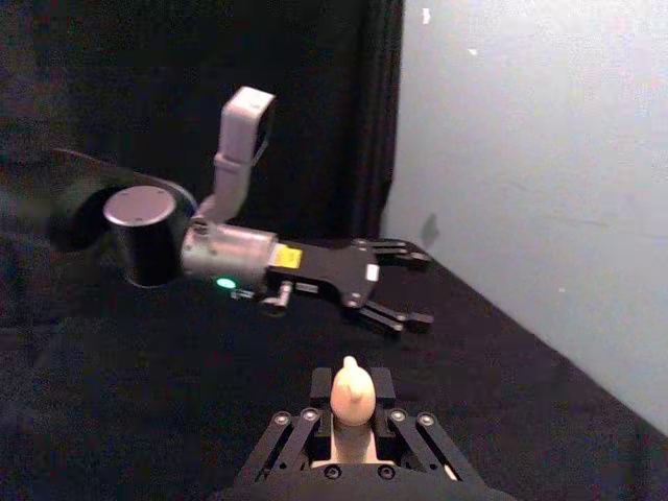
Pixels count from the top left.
What's the range from the camera to the surface at (351,323)? The surface at (351,323) sits about 34.8 centimeters away.
What's the z-distance of the surface at (607,366) from the camera? Roughly 45.6 centimeters.
What distance separates the surface at (130,46) from the surface at (401,210)? I'd say 63.6 centimeters.
distance the surface at (389,132) and the surface at (492,476) I get 76.7 centimeters.
Estimate the distance from the camera to the surface at (401,210). Maybe 94.9 centimeters.
Measure the straight-line distance from the surface at (351,323) to the surface at (400,43). Straight line: 77.3 centimeters.
For this image, is the camera closer to the surface at (130,46) or not, when compared with the surface at (389,132)? Yep
The surface at (492,476) — depth? Close to 33.8 centimeters.
